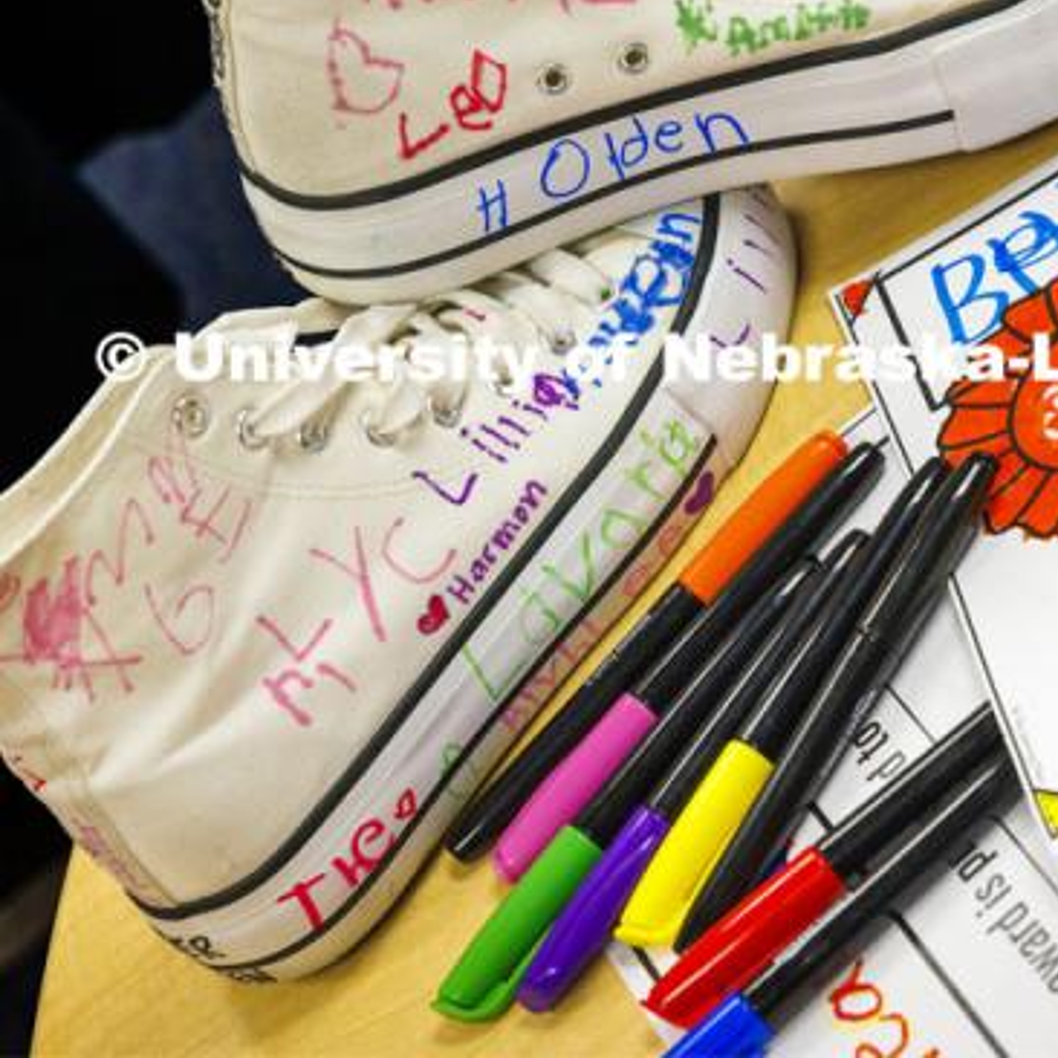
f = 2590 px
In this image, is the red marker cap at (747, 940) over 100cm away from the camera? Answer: No.
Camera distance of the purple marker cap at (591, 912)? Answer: 59.7cm.
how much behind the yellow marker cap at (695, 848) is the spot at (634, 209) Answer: 8.9cm.
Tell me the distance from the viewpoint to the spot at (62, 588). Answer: 59.5cm.
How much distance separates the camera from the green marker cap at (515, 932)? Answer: 60.6cm.
